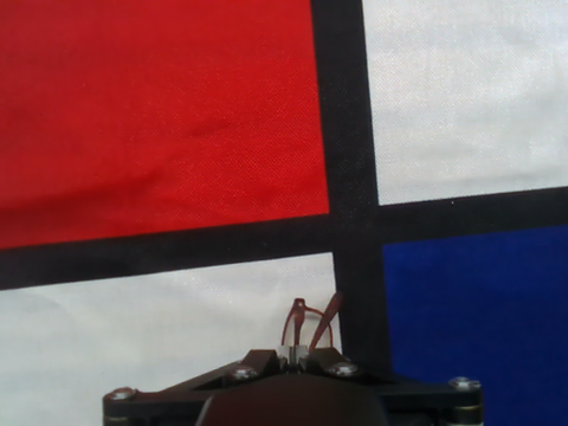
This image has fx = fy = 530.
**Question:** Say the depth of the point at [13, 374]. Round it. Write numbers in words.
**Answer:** Eleven inches.

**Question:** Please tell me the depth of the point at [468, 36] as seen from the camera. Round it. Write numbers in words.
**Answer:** Eleven inches.

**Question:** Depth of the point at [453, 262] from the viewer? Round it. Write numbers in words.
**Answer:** Eleven inches.

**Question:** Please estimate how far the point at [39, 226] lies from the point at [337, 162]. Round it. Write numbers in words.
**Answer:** Six inches.

